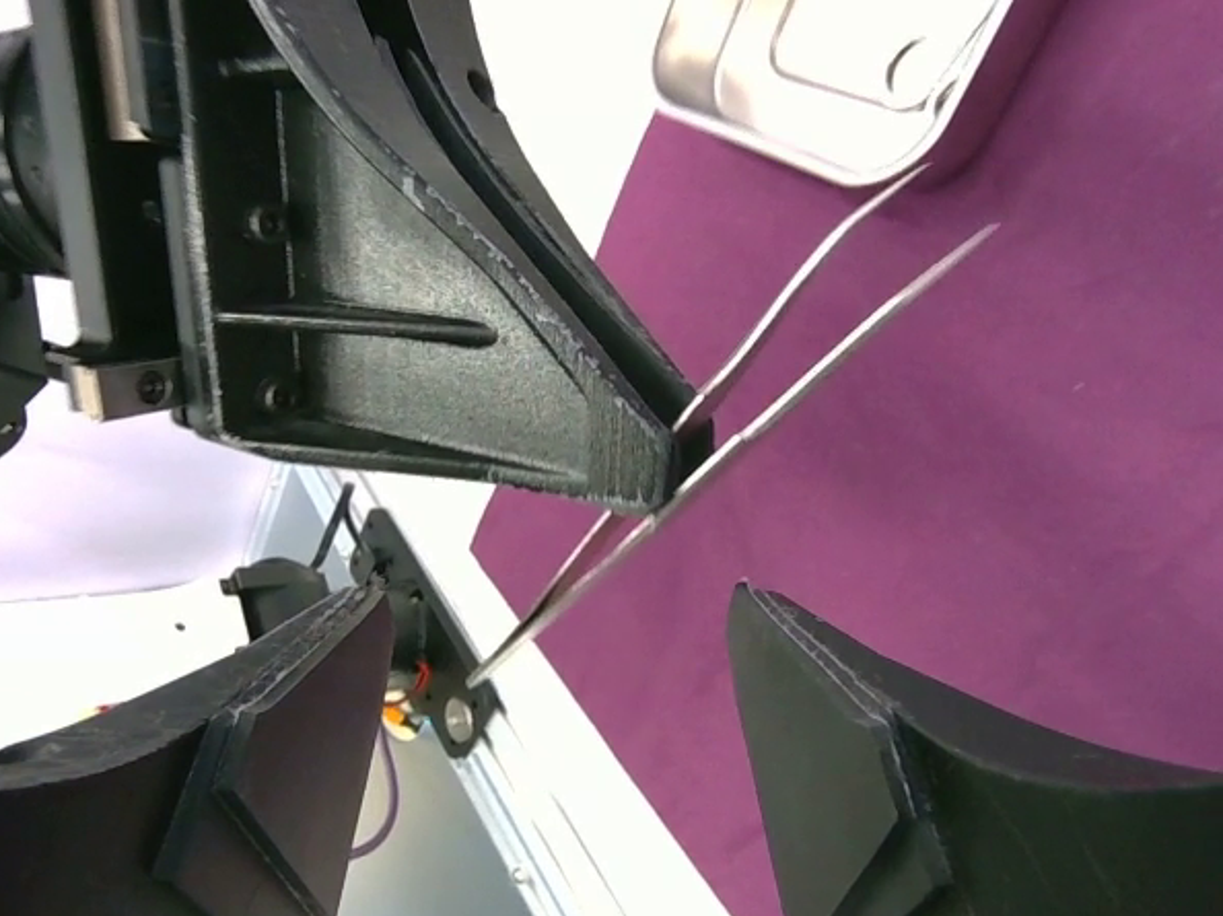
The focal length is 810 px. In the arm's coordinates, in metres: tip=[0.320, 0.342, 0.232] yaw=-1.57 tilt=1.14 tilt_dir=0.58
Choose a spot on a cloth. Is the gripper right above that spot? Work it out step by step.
Cloth: pixel (991, 499)
Going straight down, the gripper lands at: (1008, 544)
Offset right in the picture ≈ -0.006 m
Offset up in the picture ≈ 0.016 m
Picture right, in the arm's axes = (cos(yaw), sin(yaw)) = (cos(-1.57), sin(-1.57)) = (0.001, -1.000)
Picture up, in the arm's axes = (-sin(yaw), cos(yaw)) = (1.000, 0.001)
Move = offset right × picture right + offset up × picture up = -0.006 × (0.001, -1.000) + 0.016 × (1.000, 0.001) = (0.016, 0.006) m
Goal = tip + move = (0.320, 0.342) + (0.016, 0.006) = (0.336, 0.348) m
Distance to move = √(0.016² + 0.006²) = 0.017 m
Lined up (within 0.02 m)? 0.017 < 0.02, so yes
